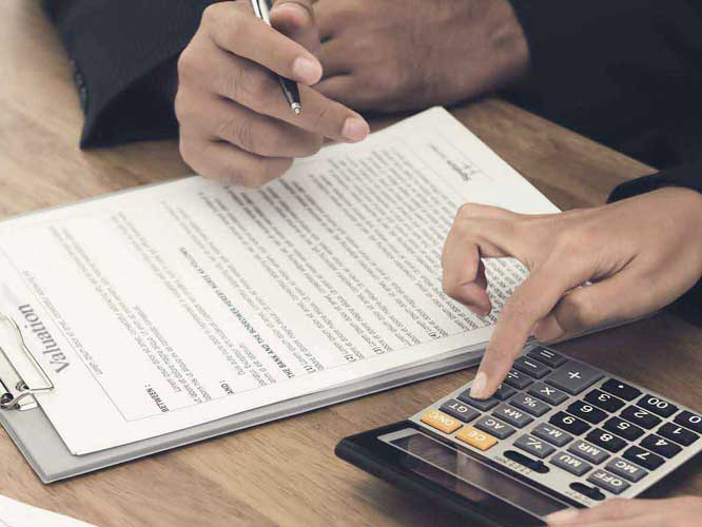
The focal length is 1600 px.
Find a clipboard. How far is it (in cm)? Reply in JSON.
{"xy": [22, 394], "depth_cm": 74.2}
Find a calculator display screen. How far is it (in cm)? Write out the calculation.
Pixel: (468, 475)
Endpoints: (382, 435), (567, 507)
Size in the image = sqrt((567 - 382)^2 + (507 - 435)^2) = 199 px
True size: about 8.6 cm
Depth = focal length * true size / size in the image = 1600 * 8.6 / 199 = 69.1 cm
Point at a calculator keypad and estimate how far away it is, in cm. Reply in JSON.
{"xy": [573, 429], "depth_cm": 72.1}
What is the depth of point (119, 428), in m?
0.732
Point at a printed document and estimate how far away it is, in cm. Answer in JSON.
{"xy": [242, 281], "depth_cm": 83.8}
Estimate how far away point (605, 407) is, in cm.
73.8
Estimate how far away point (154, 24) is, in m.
1.004
